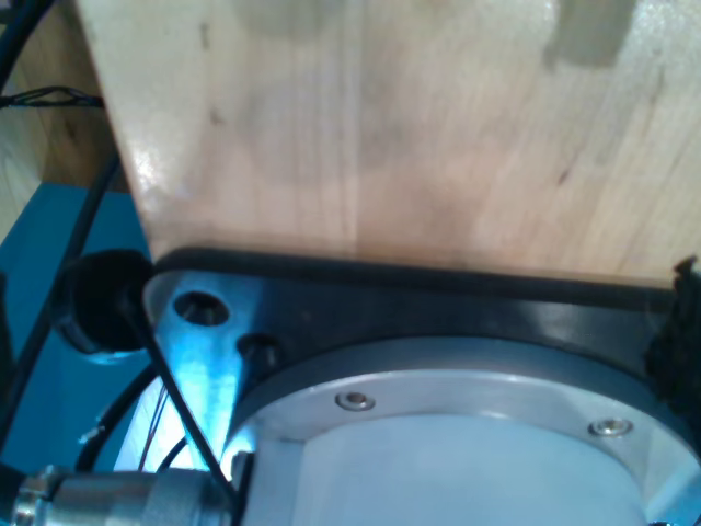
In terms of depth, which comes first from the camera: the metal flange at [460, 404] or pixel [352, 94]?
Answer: pixel [352, 94]
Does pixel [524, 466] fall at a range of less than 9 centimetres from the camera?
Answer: no
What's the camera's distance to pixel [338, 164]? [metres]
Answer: 0.118
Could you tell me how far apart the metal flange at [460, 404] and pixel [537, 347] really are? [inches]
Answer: 0.8
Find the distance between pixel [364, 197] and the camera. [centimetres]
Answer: 12.3
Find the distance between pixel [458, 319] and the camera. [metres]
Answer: 0.137
